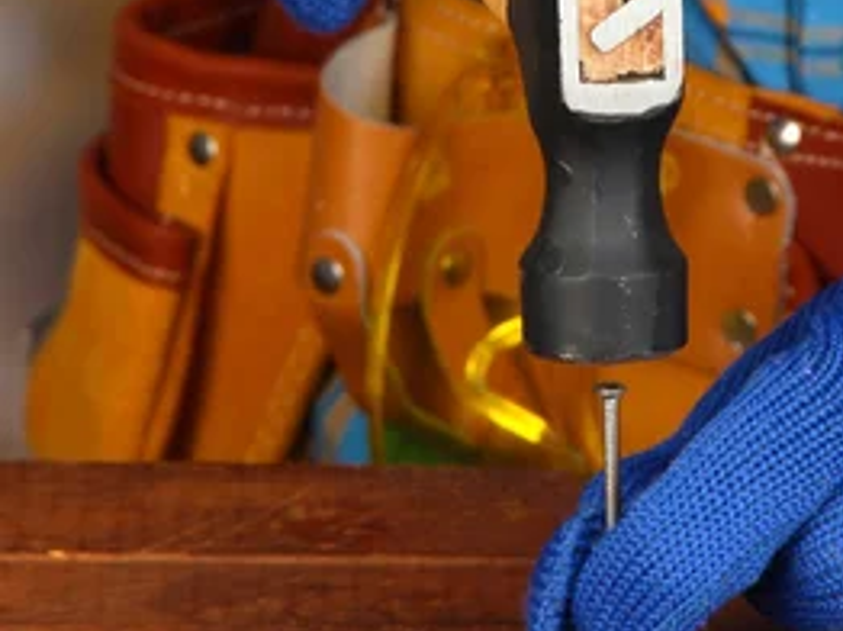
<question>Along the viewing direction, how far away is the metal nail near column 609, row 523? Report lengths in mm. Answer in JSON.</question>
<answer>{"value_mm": 685}</answer>
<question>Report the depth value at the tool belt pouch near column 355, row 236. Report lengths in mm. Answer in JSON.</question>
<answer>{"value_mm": 898}</answer>
